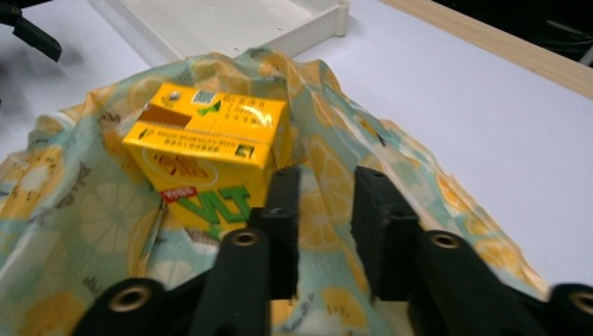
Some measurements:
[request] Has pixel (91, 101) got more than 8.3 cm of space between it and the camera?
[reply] yes
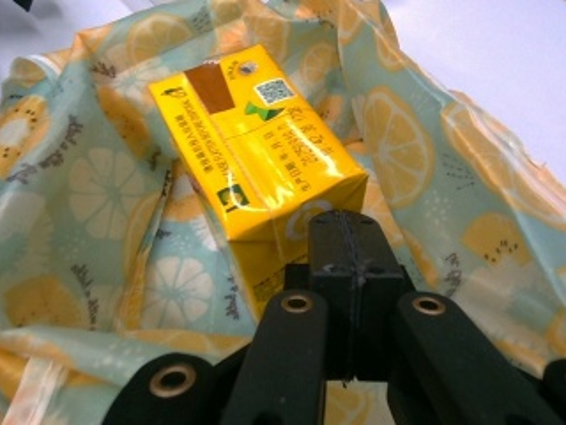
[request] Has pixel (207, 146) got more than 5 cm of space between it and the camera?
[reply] yes
